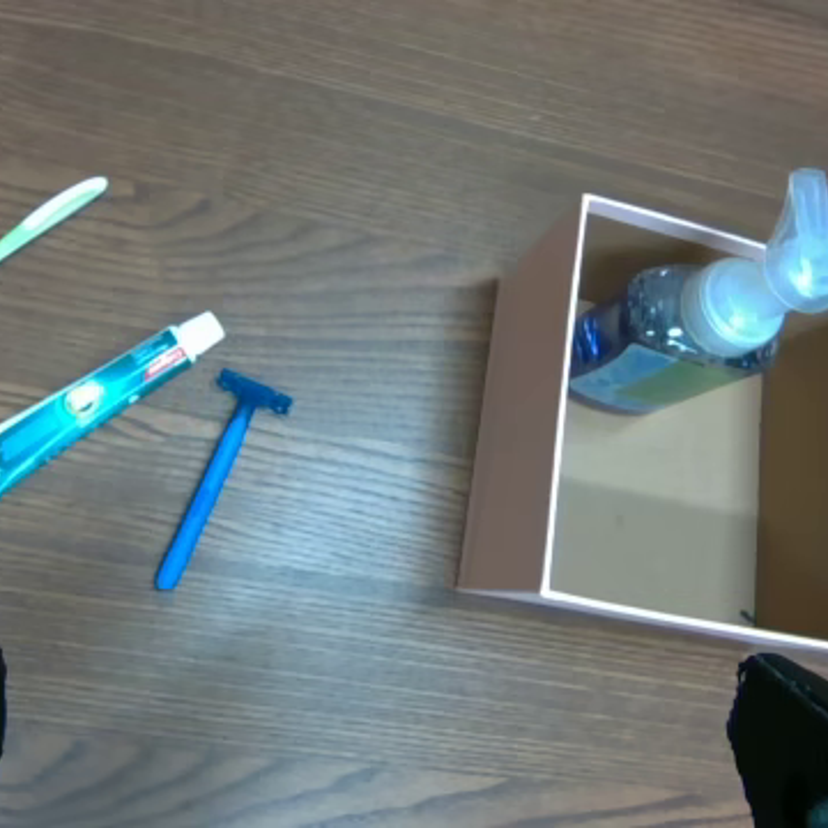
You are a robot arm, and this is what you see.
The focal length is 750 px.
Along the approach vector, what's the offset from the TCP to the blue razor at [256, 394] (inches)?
11.1 inches
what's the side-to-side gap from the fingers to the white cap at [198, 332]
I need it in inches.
3.5 inches left
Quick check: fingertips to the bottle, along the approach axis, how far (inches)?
9.8 inches
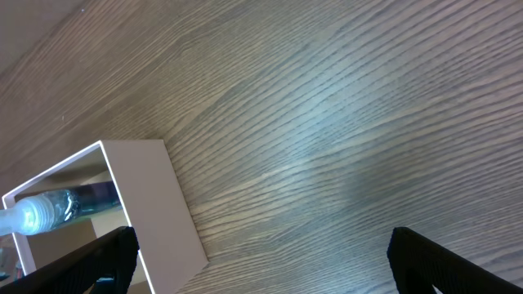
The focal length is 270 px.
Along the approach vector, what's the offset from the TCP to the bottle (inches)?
6.4 inches
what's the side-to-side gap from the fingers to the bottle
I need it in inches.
9.4 inches left
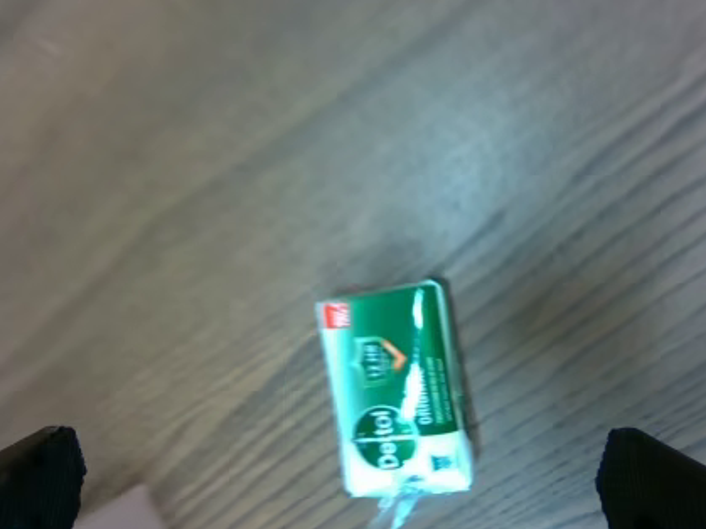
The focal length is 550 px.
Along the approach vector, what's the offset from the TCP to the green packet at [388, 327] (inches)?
5.0 inches
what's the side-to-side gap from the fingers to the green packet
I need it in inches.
0.9 inches right
